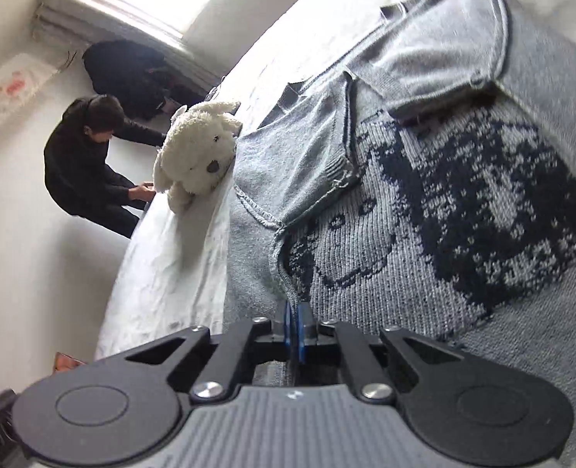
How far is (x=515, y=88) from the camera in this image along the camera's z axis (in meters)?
0.11

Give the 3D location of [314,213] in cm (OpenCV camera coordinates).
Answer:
(2.0, -1.5, 21.8)

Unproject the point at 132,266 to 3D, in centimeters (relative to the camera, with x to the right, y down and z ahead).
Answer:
(-53.9, 11.3, 89.3)

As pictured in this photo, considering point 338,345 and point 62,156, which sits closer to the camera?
point 338,345

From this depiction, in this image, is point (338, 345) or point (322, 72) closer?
point (338, 345)

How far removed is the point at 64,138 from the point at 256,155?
4.667 ft

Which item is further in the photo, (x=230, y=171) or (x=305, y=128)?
(x=230, y=171)

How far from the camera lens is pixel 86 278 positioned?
1475 millimetres

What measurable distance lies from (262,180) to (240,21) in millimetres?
2387

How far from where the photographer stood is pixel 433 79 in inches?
6.81

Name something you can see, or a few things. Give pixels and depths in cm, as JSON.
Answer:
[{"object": "sweater", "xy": [407, 252], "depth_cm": 13.9}]

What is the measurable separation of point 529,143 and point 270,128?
0.32m

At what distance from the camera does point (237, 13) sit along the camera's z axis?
185.1cm

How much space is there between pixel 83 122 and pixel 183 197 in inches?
44.57

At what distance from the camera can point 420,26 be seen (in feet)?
0.69

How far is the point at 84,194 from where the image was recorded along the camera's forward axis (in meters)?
1.31

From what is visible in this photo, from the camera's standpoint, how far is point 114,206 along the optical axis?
145.8 cm

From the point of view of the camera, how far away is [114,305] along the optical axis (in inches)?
38.21
